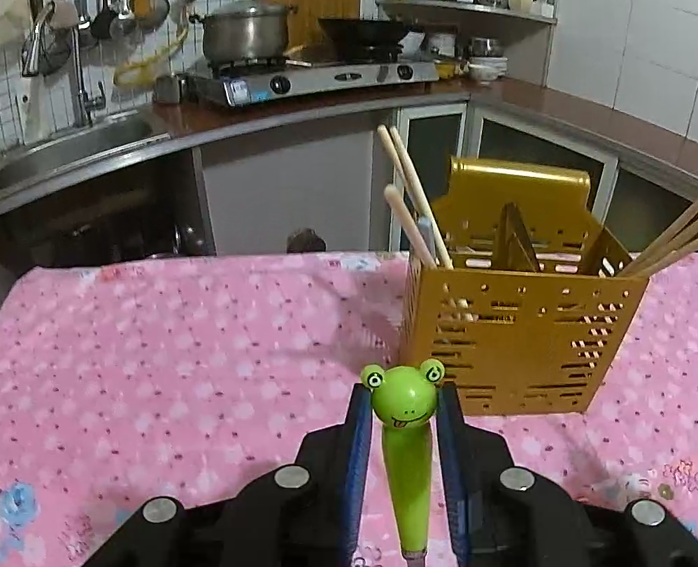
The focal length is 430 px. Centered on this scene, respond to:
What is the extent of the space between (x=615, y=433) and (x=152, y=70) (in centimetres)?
147.2

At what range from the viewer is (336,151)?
1.201 meters

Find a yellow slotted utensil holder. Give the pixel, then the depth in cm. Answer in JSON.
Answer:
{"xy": [519, 335], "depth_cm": 25.6}

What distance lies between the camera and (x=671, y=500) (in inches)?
8.67

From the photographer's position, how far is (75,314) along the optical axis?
0.390 m

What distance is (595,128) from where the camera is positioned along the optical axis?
104.1 centimetres

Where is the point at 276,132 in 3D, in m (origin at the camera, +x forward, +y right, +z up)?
(1.055, -0.192, 0.385)

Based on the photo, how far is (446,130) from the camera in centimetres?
133.2

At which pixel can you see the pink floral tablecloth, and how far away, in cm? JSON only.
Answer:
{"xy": [159, 363], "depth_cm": 34.0}

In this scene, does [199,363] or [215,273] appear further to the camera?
[215,273]

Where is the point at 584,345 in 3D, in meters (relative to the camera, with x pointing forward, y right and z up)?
(0.260, 0.159, -0.042)

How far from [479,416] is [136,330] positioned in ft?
1.026

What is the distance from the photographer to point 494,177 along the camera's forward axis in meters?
0.274

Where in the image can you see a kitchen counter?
[648,126]

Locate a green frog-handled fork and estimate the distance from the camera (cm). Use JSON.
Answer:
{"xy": [408, 475], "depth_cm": 11.8}

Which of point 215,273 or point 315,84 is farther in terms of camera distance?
point 315,84

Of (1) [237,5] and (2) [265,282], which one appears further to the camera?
(1) [237,5]

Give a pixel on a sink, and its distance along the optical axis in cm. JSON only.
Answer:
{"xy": [68, 154], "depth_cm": 86.1}

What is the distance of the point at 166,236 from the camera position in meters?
1.270

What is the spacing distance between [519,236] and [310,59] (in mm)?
1211

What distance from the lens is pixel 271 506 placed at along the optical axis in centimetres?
6.9

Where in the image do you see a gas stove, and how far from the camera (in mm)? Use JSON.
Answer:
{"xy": [305, 77], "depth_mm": 1032}

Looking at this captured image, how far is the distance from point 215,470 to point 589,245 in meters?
0.319
